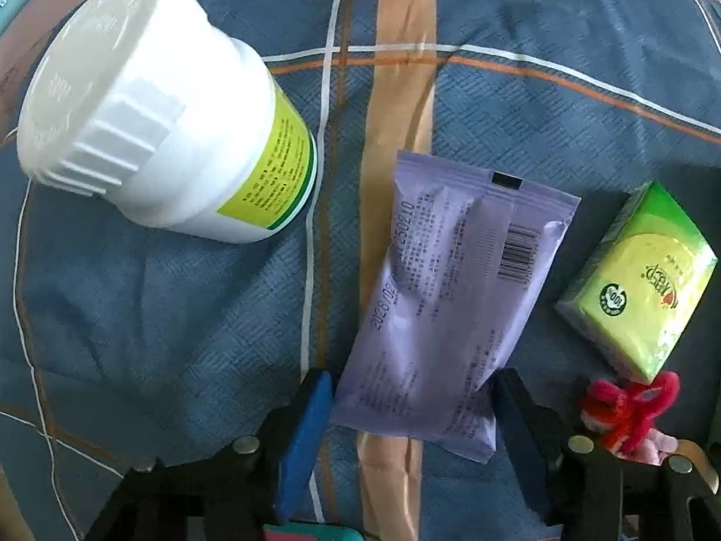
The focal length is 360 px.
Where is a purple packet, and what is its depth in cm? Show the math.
Pixel: (476, 238)
Opposite edges: (376, 287), (524, 326)
Size in the image = √((524 - 376)² + (326 - 287)²) = 153 px
Real size ≈ 5.0 cm
Depth = focal length × real size / size in the image = 360 × 5.0 / 153 = 11.8 cm
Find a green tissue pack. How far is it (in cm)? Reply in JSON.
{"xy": [635, 295], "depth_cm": 10.4}
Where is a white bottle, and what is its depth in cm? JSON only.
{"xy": [149, 111], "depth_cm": 4.4}
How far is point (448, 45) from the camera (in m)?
0.124
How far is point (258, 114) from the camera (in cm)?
7.5
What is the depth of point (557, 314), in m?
0.125
